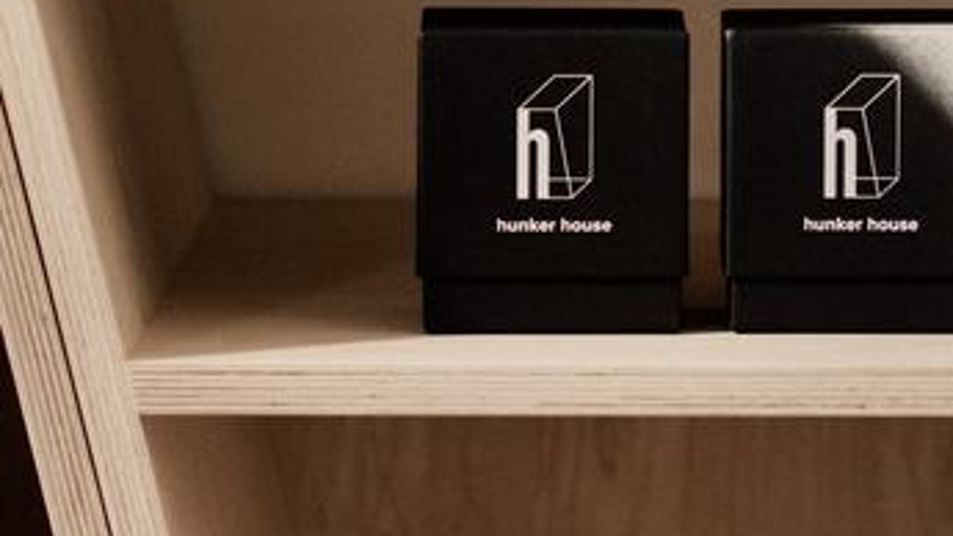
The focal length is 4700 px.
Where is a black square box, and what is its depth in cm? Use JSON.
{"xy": [857, 167], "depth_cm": 144.5}
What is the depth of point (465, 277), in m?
1.453
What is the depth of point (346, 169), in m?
1.684
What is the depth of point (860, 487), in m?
1.685
